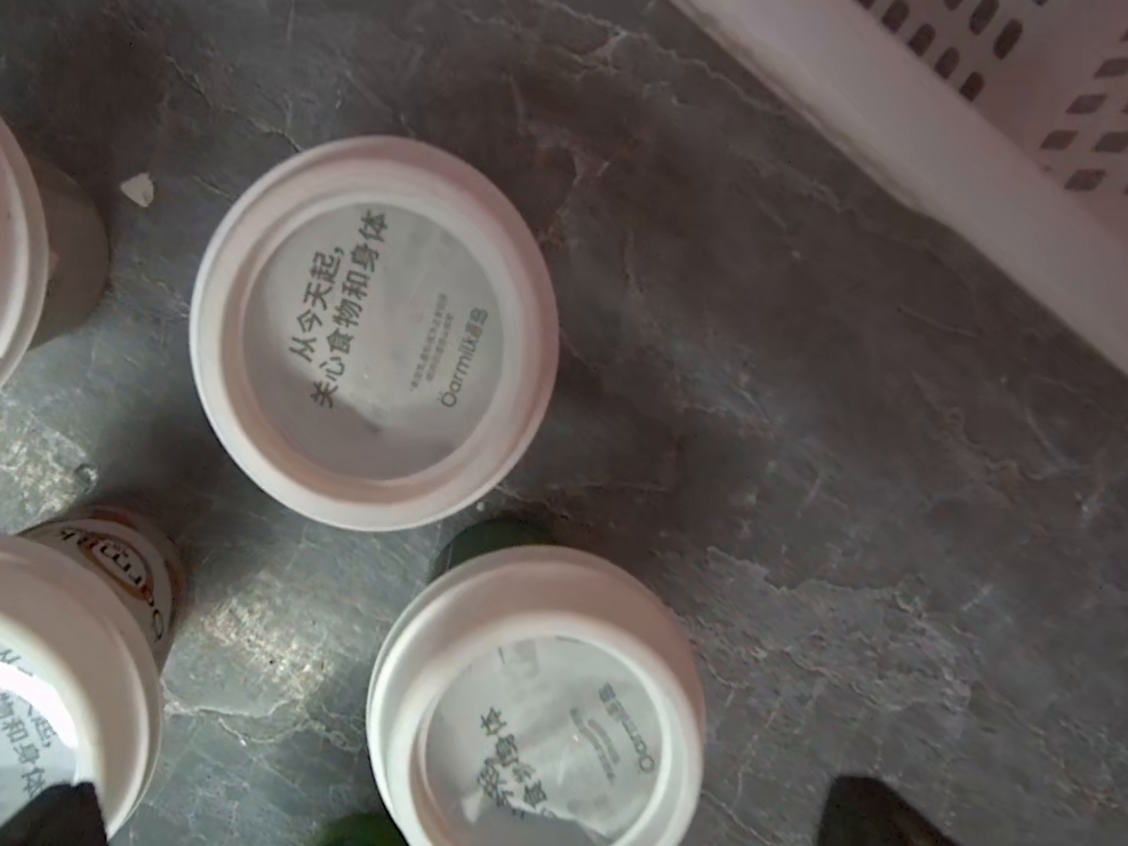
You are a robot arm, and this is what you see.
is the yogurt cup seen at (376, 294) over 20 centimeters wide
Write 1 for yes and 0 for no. 0
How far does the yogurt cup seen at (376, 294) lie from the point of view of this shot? Around 15.0 centimeters.
